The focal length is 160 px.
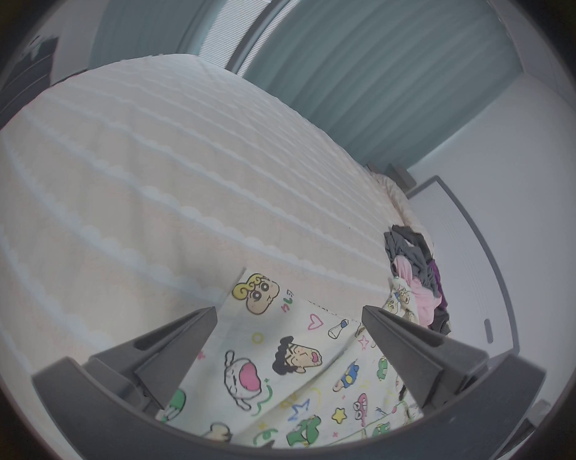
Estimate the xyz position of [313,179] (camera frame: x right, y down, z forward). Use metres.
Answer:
(0.067, -0.135, 0.416)

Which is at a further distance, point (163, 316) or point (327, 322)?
point (327, 322)

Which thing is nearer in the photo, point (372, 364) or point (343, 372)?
point (343, 372)

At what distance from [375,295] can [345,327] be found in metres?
0.155

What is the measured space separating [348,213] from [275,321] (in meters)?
0.371

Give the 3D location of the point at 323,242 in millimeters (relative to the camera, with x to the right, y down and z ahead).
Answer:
(67, 22, 297)

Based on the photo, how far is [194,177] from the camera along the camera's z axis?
7.83 inches

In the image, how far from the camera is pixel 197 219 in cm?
17.3

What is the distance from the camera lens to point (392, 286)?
38.9 centimetres

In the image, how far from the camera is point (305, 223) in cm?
29.3

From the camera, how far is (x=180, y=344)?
5.1 centimetres

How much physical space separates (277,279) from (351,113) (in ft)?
4.610

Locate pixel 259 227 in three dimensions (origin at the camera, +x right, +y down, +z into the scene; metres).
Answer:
(-0.040, -0.004, 0.224)

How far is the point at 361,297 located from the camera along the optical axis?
0.278 m

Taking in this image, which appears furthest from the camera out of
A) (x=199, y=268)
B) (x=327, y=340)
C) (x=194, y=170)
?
(x=194, y=170)

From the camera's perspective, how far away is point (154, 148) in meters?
0.176

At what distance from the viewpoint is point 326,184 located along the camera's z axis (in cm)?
45.3

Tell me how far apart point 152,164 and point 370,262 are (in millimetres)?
473

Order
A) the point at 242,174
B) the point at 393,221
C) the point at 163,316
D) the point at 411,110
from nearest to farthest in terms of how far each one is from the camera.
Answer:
the point at 163,316 → the point at 242,174 → the point at 393,221 → the point at 411,110

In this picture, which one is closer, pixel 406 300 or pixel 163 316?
pixel 163 316

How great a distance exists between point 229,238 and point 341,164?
688 mm

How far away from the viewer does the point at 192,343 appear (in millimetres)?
61

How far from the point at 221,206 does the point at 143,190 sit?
0.329ft
